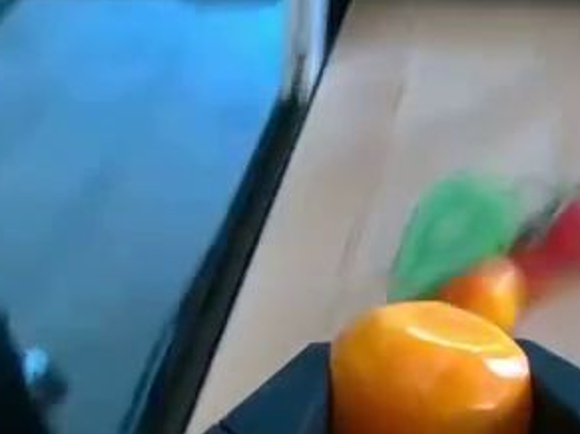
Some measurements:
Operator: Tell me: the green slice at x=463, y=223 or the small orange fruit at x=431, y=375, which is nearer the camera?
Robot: small orange fruit
